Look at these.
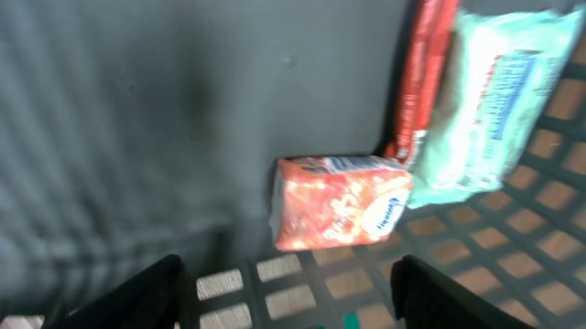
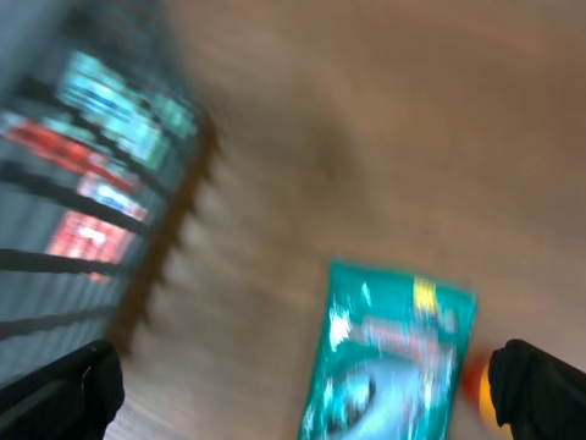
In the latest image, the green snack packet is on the right.
